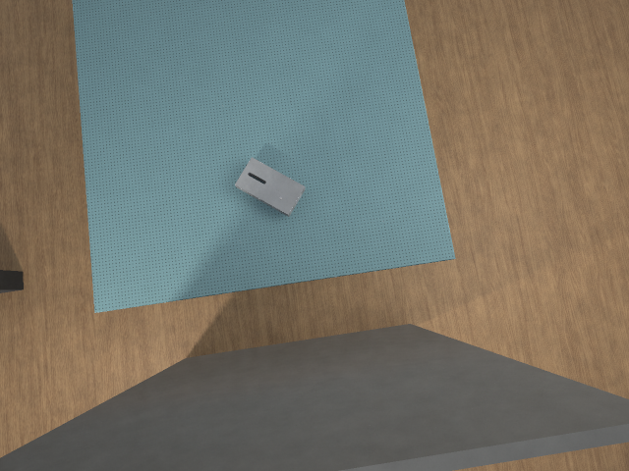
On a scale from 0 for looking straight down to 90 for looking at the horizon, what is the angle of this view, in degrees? 8 degrees
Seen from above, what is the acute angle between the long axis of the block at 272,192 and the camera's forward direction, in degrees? 62 degrees
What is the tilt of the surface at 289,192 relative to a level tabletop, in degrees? 0 degrees
